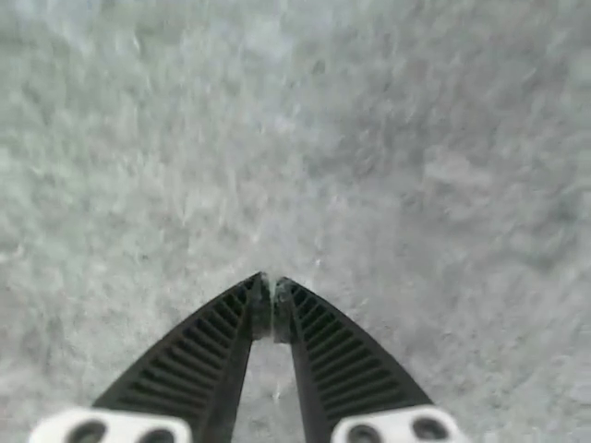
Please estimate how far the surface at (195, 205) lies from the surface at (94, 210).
about 0.041 m
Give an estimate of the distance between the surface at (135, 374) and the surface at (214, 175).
about 0.095 m
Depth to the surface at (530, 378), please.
about 0.201 m
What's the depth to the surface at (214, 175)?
about 0.167 m
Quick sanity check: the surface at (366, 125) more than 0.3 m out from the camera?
no
